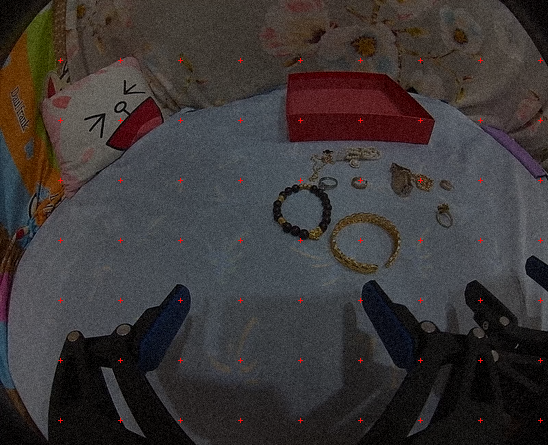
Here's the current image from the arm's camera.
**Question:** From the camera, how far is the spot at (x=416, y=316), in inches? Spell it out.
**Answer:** four inches

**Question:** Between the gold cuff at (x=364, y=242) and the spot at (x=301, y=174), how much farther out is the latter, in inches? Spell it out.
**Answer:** three inches

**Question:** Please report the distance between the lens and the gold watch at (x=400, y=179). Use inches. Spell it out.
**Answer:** eight inches

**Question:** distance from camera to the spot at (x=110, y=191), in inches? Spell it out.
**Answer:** eleven inches

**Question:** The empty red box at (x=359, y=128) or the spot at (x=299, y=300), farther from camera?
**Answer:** the empty red box at (x=359, y=128)

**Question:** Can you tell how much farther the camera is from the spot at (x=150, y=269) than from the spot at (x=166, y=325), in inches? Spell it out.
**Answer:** three inches

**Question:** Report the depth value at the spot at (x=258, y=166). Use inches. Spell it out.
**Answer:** ten inches

